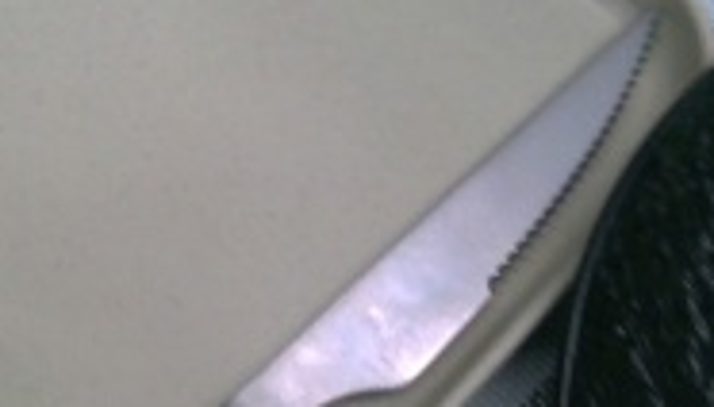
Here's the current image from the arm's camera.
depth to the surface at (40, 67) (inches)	7.2
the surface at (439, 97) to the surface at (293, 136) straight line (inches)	1.3
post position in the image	not in this picture
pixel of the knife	(381, 332)
